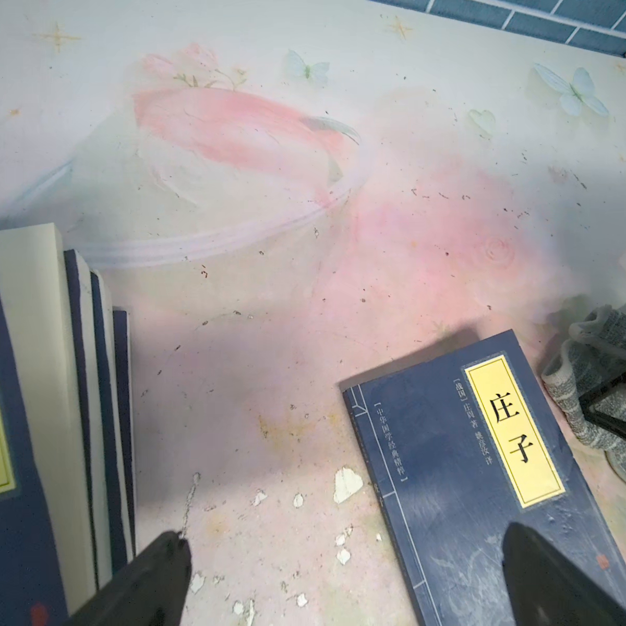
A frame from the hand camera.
Q1. Which one is less far from the gripper tips: the book at pixel (x=466, y=450) or the grey cloth at pixel (x=619, y=335)?
A1. The book

